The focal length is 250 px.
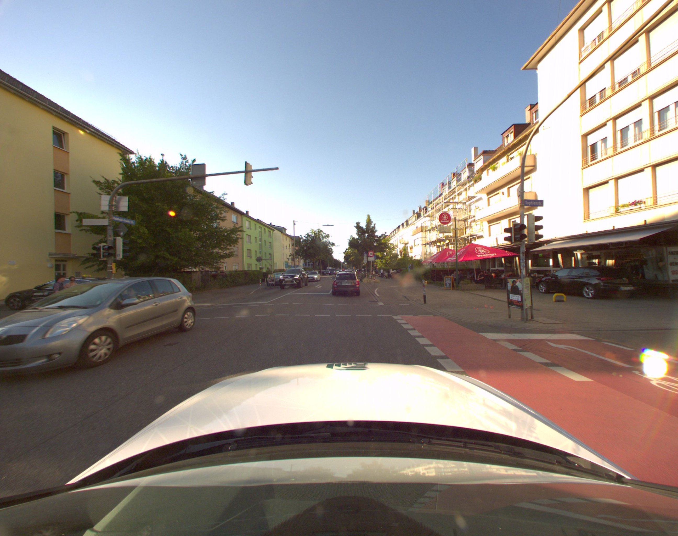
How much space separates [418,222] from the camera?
49.8 meters

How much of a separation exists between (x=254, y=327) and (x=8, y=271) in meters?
17.8

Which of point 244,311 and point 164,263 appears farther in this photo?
point 164,263

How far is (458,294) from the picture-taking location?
13.7 meters

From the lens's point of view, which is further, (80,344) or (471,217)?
(471,217)

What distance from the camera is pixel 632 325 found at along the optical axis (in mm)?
6531

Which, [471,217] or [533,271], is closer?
[533,271]

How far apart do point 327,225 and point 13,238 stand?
93.8ft

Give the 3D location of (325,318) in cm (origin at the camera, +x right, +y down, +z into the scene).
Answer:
(-57, 161, 791)

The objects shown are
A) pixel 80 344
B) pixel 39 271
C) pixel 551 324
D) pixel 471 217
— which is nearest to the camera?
pixel 80 344

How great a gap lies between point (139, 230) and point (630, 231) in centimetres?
2483

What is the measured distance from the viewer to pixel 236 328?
6677mm

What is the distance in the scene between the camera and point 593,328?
6366 mm

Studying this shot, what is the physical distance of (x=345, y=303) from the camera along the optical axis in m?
11.7

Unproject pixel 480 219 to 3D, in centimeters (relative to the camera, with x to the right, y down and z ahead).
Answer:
(1336, -452, 2483)

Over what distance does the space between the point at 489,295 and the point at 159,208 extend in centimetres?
2118

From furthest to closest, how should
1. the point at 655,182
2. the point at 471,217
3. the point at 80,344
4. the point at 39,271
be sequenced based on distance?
the point at 471,217 > the point at 39,271 > the point at 655,182 > the point at 80,344

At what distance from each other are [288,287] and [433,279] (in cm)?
1315

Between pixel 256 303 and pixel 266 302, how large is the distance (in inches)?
21.8

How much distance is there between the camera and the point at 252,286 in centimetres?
2759

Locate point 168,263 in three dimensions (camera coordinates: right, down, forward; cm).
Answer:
(-1126, -21, 1625)

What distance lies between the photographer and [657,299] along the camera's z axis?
10.6m

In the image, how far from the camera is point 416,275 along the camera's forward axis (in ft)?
78.9
